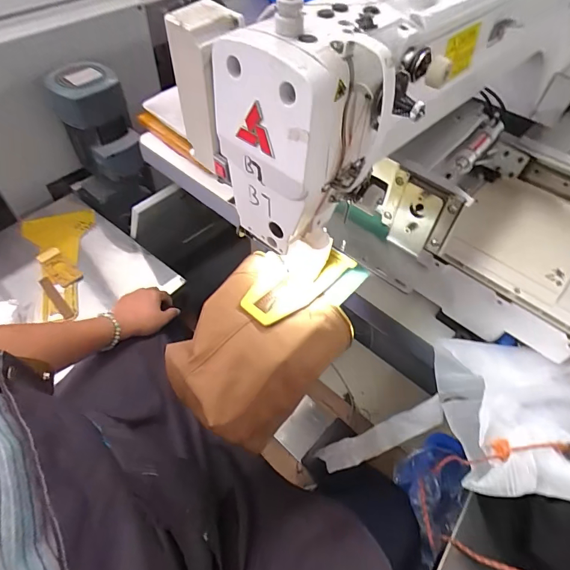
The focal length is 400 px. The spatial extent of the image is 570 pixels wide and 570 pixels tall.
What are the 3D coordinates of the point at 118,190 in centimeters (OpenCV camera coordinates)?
(-46.5, -26.3, 110.7)

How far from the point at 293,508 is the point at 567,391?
1.289 feet

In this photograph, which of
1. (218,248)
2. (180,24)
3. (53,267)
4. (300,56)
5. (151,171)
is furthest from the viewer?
(218,248)

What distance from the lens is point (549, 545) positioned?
430 millimetres

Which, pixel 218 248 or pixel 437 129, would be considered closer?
pixel 437 129

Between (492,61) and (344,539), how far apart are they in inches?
23.06

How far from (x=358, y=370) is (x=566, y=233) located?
748 mm

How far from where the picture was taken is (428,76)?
0.29 m

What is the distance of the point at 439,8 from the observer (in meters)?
0.33

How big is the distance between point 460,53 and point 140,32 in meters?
0.96

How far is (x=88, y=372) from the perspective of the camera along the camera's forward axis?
1.935 ft

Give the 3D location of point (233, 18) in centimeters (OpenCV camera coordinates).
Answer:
(-4.0, -20.5, 30.4)

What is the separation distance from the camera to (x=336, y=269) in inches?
18.36

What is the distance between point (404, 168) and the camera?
0.43 m

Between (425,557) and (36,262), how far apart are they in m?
0.97

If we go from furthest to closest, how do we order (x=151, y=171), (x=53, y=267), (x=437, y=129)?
(x=151, y=171) > (x=53, y=267) > (x=437, y=129)

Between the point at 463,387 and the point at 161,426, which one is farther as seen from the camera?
the point at 161,426

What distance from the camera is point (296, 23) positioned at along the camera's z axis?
0.26 meters

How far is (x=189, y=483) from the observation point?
0.48m

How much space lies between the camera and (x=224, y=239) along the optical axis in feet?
4.84

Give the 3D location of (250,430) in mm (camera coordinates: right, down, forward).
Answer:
(-41, 170, 464)

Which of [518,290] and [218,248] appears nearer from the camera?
[518,290]

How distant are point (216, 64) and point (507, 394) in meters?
0.46
